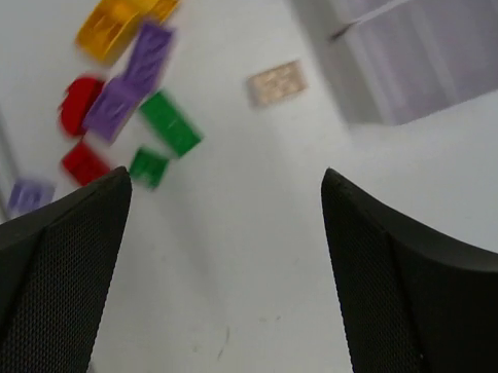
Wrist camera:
From the camera's view, to reach the small tan plastic brick at pixel 279,82, which way must the green brick at pixel 157,110 travel horizontally?
Answer:
Right
Does a 9.1 centimetres forward stroke of the gripper leave the fingertips short of the green brick at pixel 157,110? Reply YES or NO.
Answer:
YES
